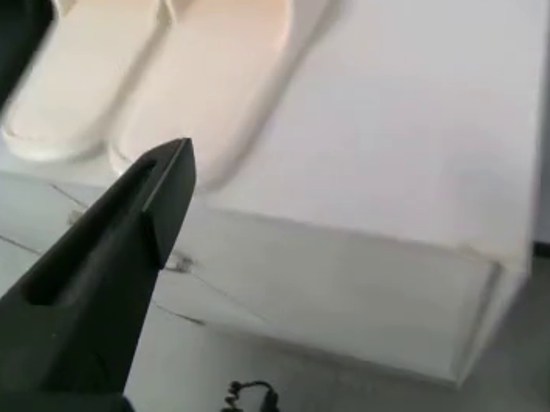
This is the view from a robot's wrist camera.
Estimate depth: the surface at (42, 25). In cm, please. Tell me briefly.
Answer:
The surface at (42, 25) appears at a camera distance of 40.7 cm.
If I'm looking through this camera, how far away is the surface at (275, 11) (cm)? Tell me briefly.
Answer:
Looking through the camera, the surface at (275, 11) is about 33.8 cm away.
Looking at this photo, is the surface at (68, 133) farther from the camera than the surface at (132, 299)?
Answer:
yes
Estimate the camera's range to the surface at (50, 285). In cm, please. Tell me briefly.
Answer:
The estimated depth of the surface at (50, 285) from the camera is 8.6 cm.
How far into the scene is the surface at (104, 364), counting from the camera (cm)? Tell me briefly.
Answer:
From the lens, the surface at (104, 364) is about 8.6 cm away.
